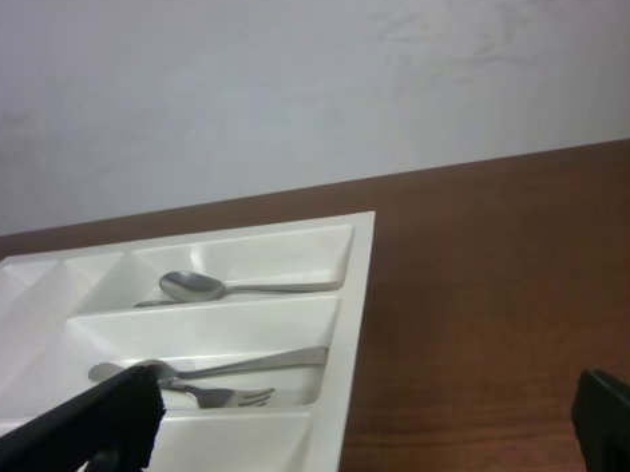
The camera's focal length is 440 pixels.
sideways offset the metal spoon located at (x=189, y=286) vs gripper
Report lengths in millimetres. left by 177 millimetres
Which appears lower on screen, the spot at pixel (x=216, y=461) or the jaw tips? the spot at pixel (x=216, y=461)
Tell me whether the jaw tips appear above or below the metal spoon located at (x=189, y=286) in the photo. below
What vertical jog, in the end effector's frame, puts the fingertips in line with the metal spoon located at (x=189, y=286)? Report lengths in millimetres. down by 163 millimetres
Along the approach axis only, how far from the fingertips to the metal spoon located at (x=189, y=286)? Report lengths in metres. 0.301 metres
